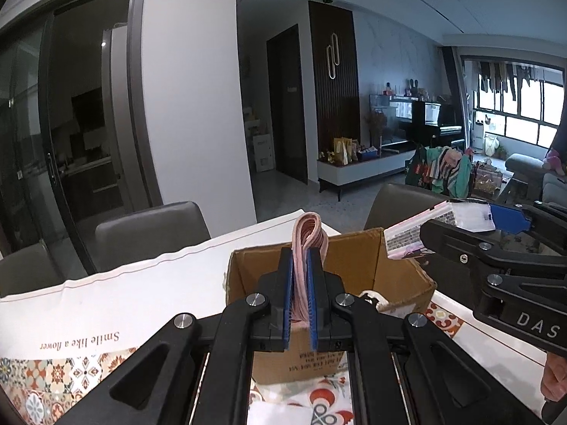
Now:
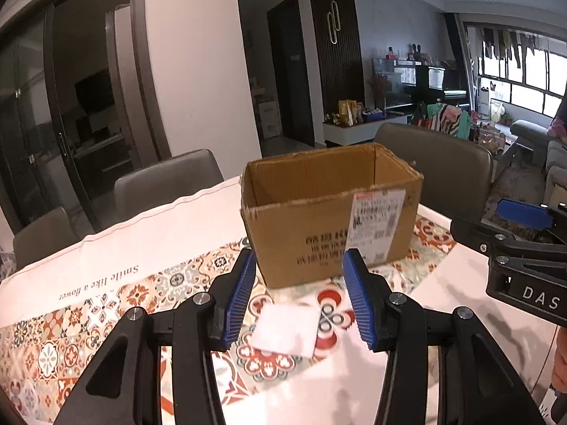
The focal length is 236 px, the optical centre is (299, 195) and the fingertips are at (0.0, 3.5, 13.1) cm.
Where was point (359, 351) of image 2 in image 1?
out of view
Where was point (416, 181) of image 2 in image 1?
[429, 290]
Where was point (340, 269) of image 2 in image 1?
[334, 369]
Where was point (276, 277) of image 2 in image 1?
[265, 378]
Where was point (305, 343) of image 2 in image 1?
out of view
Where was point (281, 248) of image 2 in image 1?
[272, 361]
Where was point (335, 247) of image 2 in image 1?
[331, 357]
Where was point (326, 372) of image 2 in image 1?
out of view
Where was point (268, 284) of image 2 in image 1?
[256, 380]
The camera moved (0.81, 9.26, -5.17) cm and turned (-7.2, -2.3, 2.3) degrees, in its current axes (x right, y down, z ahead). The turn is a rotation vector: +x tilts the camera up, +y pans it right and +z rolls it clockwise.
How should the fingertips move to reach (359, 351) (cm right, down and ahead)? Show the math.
Match in image 1: out of view, so can't triangulate
Estimated depth ≈ 23.0 cm
Right of the camera ≈ 7.3 cm
Down from the camera ≈ 18.8 cm
Offset = (right, down, depth) - fingertips = (7.3, 18.8, 23.0) - (0.0, 3.5, 13.1) = (7.3, 15.3, 9.9) cm
Between the fingers? no
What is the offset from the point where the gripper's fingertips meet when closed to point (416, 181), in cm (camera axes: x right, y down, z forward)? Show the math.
Match in image 1: (429, 290)
Lens distortion: too large to triangulate
Estimated depth ≈ 27.4 cm
Right of the camera ≈ 14.9 cm
Down from the camera ≈ -1.8 cm
Offset = (right, down, depth) - fingertips = (14.9, -1.8, 27.4) - (0.0, 3.5, 13.1) = (14.9, -5.3, 14.3) cm
Between the fingers? no
